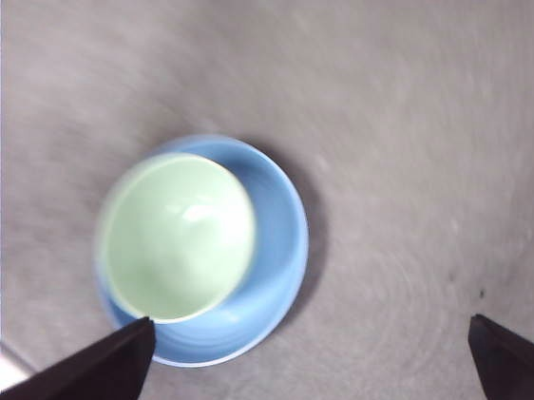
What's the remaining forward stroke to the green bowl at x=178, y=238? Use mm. 260 mm
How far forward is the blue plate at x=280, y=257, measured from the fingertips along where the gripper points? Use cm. 23.1 cm
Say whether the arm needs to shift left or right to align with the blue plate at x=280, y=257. left
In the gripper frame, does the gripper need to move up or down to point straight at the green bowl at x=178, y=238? down
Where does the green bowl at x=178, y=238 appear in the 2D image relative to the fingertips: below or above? above
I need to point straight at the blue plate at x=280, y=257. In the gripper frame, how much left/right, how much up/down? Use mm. left by 27 mm, down by 87 mm
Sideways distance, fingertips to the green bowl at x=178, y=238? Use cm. left by 12.3 cm
